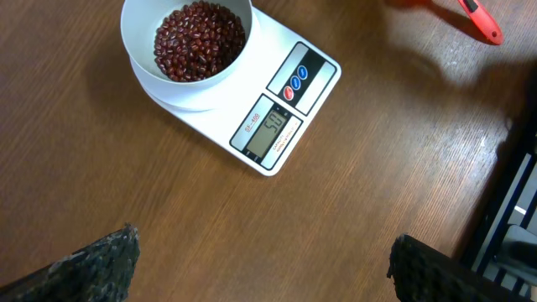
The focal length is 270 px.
How far must I push the gripper forward so the fingertips line up with the white bowl at pixel (144,13) (metres)? Digits only. Answer: 0.232
How far must I push the gripper forward so the fingertips line up with the grey LCD display (metres)? Digits only. Answer: 0.200
How far must I push the gripper forward so the fingertips line up with the scale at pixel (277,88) (metres)? Digits only. Answer: 0.233
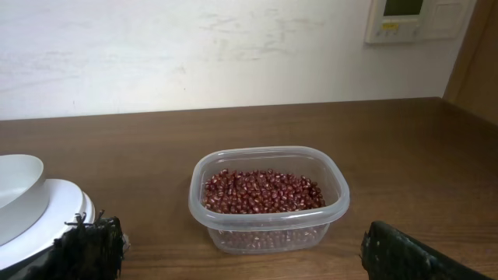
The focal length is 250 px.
How far must I push the gripper forward so the fingertips line up with the white bowl at pixel (19,206) (metres)? Digits only. Answer: 0.119
